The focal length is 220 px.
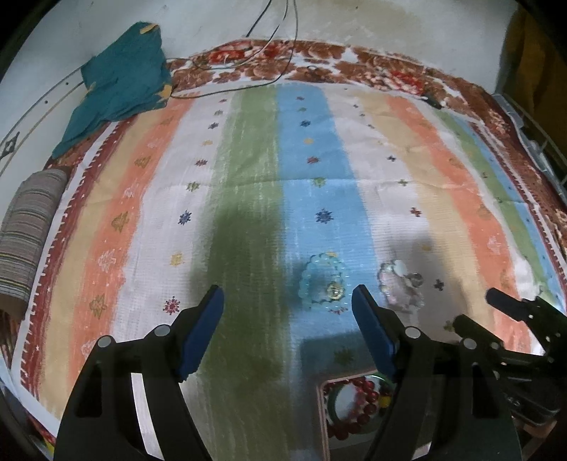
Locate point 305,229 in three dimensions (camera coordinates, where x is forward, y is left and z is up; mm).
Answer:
(274, -23, 5)

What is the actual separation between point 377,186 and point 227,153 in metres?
0.253

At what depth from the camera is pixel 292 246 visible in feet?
0.857

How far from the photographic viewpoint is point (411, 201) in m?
0.297

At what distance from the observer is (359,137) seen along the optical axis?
37.9 centimetres

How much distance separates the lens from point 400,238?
266 millimetres

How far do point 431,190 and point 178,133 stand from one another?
1.648ft

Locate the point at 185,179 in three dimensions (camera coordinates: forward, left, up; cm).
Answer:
(31.1, 16.2, 8.7)

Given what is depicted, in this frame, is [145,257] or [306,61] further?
[306,61]

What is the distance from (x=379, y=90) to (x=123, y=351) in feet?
2.553

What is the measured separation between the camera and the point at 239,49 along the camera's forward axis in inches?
23.76

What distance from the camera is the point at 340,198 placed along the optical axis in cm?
29.9

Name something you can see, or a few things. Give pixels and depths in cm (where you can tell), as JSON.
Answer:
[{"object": "metal tin", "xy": [324, 418], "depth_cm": 12.0}, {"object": "pale pastel bead bracelet", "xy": [400, 284]}, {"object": "striped cloth", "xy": [248, 177], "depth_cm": 31.6}, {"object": "teal cloth", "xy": [121, 85]}, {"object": "light blue bead bracelet", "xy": [323, 282]}, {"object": "red bead bracelet", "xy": [361, 408]}]

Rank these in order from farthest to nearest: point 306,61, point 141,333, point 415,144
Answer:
1. point 306,61
2. point 415,144
3. point 141,333

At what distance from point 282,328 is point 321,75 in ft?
2.296

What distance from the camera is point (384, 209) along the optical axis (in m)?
0.289

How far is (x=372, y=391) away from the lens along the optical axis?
0.539ft

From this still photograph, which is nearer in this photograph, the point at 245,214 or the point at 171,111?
the point at 245,214
